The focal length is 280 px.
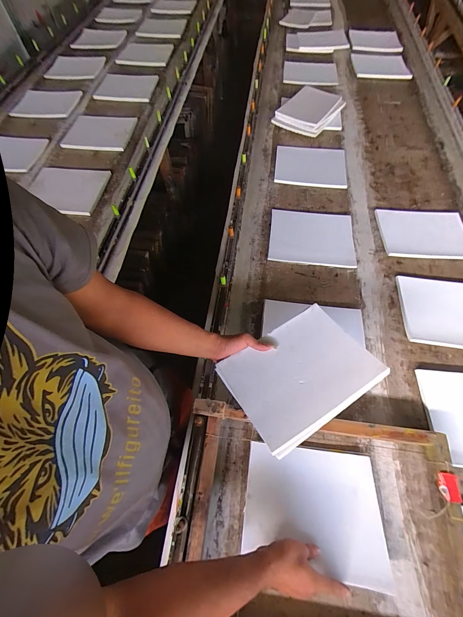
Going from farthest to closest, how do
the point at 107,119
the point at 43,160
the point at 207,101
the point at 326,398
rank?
1. the point at 207,101
2. the point at 107,119
3. the point at 43,160
4. the point at 326,398

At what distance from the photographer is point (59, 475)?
27.1 centimetres

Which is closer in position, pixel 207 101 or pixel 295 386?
pixel 295 386

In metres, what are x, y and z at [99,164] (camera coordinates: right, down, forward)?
(-0.489, -0.533, 1.028)

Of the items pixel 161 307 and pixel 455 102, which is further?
pixel 455 102

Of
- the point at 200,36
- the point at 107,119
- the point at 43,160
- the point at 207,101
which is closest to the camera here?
the point at 43,160

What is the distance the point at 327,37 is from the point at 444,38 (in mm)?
1133

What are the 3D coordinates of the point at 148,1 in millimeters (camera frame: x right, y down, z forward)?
(-443, -1634, 1488)

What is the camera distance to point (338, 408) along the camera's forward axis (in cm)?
50.7

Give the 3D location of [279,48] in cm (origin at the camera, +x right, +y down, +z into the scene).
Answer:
(24.4, -132.3, 142.2)

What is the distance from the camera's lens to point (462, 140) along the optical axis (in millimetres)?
1085

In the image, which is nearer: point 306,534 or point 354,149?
point 306,534

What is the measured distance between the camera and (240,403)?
558 mm

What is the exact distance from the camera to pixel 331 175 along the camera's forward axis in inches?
39.19

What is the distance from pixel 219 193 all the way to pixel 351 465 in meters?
1.396

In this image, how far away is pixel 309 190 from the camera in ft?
3.261

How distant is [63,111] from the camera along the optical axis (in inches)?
44.11

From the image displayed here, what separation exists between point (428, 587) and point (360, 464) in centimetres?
21.5

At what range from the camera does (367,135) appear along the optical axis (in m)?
1.137

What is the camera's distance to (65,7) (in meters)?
1.560

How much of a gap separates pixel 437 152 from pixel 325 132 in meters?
0.432

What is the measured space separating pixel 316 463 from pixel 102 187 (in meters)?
1.067

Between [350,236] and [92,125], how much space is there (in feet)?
3.605
